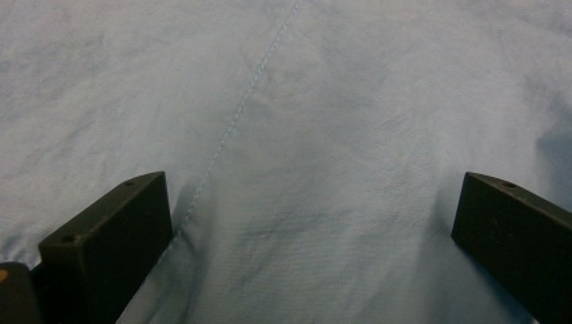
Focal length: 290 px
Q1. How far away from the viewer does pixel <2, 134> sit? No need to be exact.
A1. Approximately 4 in

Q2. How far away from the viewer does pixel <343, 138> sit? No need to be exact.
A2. Approximately 4 in

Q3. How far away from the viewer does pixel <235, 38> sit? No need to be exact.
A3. Approximately 5 in

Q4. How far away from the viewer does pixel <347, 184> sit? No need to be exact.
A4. Approximately 4 in

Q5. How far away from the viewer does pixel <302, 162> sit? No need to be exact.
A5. Approximately 4 in

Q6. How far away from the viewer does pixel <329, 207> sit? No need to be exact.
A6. Approximately 4 in

